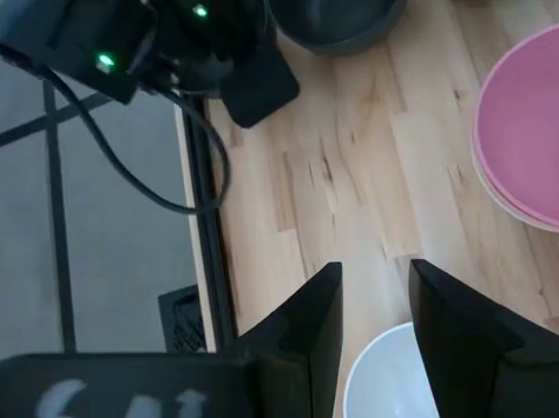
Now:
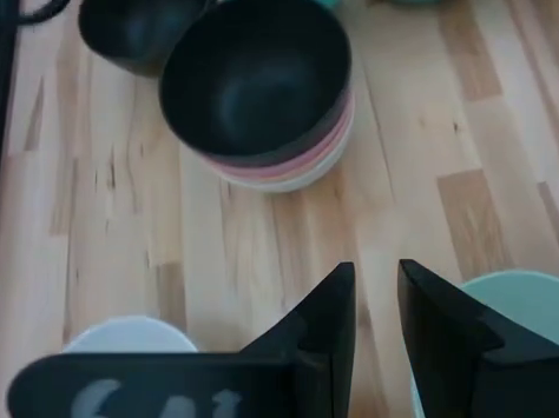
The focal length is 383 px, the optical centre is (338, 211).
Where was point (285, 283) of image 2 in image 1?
[542, 273]
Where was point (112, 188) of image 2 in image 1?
[330, 181]
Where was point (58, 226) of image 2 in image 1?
[283, 221]
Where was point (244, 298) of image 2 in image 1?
[496, 287]
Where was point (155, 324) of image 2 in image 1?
hidden
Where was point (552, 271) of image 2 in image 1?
out of view
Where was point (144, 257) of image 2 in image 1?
[379, 248]
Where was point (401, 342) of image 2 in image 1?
out of view
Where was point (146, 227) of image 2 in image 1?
[375, 218]
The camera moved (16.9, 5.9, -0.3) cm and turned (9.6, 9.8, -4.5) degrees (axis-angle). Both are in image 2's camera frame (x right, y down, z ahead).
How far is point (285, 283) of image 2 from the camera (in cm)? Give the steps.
Match in image 1: (542, 273)
Lens distortion: small
With the camera's turn undone = (542, 273) rotated by (-9.6, -9.8, 4.5) degrees = (463, 348)
Disparity in x = 463 - 285 = 178 px
Pixels from centre = 463 - 338 = 125 px
Depth = (focal length * move right - pixels from centre * move ahead) / disparity = (383 * 16.9 - 125 * (-0.3)) / 178 = (6472.7 - (-37.5)) / 178 = 6510.2 / 178 = 36.6 cm
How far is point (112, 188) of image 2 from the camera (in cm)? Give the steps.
Match in image 1: (330, 181)
Lens distortion: small
With the camera's turn undone = (330, 181) rotated by (-9.6, -9.8, 4.5) degrees = (263, 242)
Disparity in x = 263 - 112 = 151 px
Pixels from centre = 263 - 338 = -75 px
Depth = (focal length * move right - pixels from centre * move ahead) / disparity = (383 * 16.9 - (-75) * (-0.3)) / 151 = (6472.7 - 22.5) / 151 = 6450.2 / 151 = 42.7 cm
